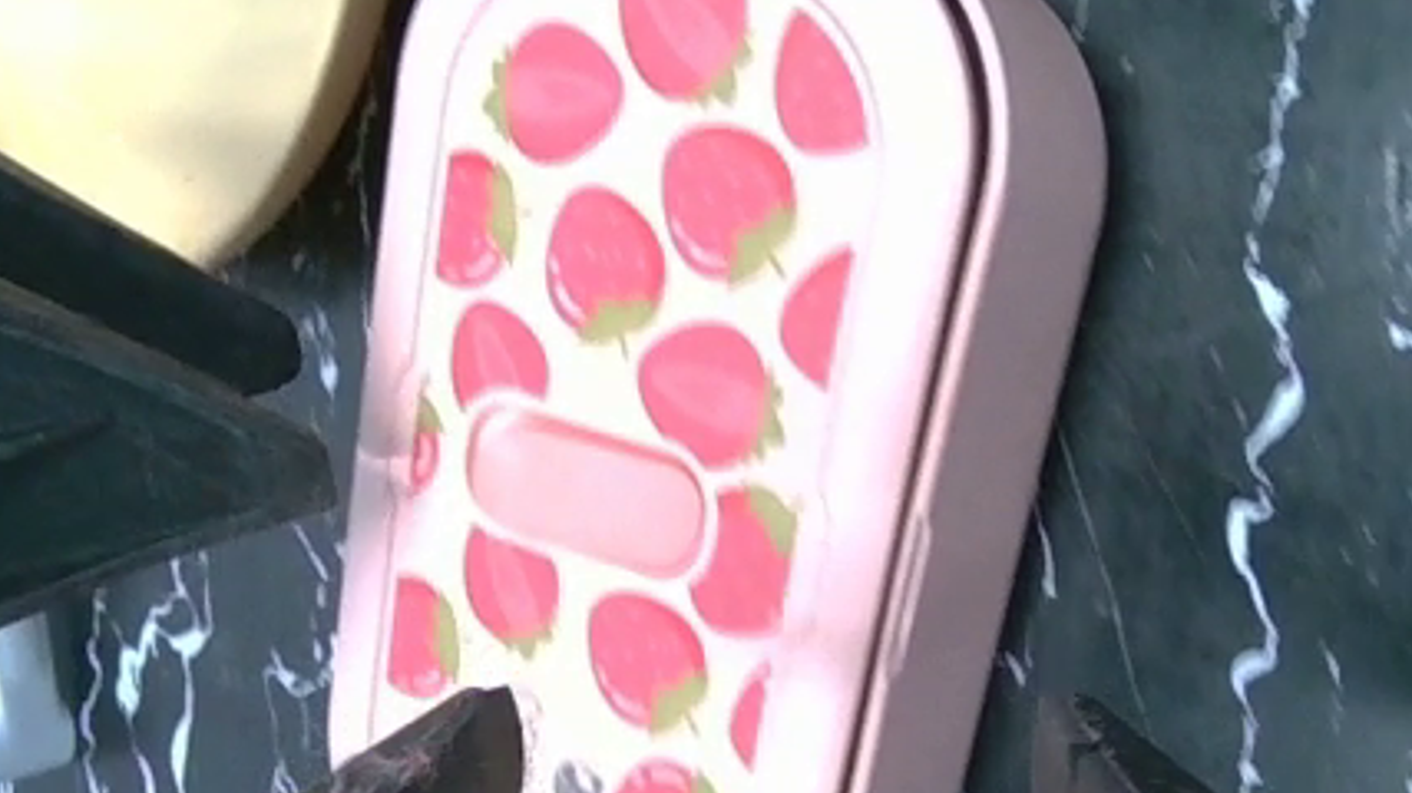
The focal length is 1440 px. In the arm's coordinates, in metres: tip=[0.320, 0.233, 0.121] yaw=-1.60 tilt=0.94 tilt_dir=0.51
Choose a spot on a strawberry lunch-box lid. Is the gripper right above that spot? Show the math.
Strawberry lunch-box lid: at (686, 216)
Where the gripper would land: (1153, 604)
Offset right in the picture ≈ -0.052 m
Offset up in the picture ≈ 0.061 m
Picture right, in the arm's axes = (cos(yaw), sin(yaw)) = (cos(-1.60), sin(-1.60)) = (-0.029, -1.000)
Picture up, in the arm's axes = (-sin(yaw), cos(yaw)) = (1.000, -0.029)
Move = offset right · picture right + offset up · picture up = -0.052 · (-0.029, -1.000) + 0.061 · (1.000, -0.029) = (0.063, 0.050) m
Goal = tip + move = (0.320, 0.233) + (0.063, 0.050) = (0.383, 0.283) m
Length of the move = √(0.063² + 0.050²) = 0.080 m
Lined up (within 0.02 m)? 0.080 ≥ 0.02, so no
